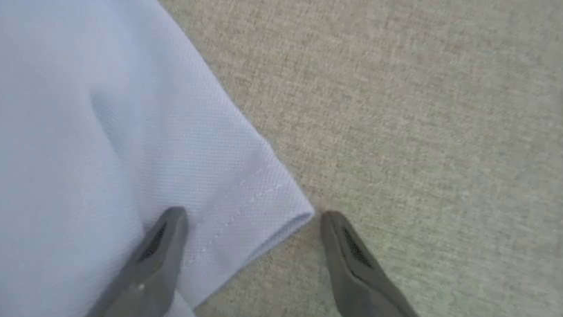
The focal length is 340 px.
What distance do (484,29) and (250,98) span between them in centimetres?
8.5

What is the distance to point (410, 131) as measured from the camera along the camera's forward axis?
119 mm

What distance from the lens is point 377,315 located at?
0.074 m

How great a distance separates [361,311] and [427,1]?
10.9 cm

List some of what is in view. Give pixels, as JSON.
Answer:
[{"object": "sleeve hem", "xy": [240, 196]}]

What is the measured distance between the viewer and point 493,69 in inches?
4.94

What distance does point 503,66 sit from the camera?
0.126 meters

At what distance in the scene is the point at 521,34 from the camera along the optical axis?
129 millimetres

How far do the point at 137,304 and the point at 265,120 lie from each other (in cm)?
7.0

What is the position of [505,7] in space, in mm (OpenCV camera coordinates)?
(79, -53, 131)

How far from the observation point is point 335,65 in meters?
0.123

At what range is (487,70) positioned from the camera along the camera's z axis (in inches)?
4.93

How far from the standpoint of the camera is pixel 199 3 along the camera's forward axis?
0.412ft

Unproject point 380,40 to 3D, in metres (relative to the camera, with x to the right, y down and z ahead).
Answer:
(0.034, -0.041, 0.126)

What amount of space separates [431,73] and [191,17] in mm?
86
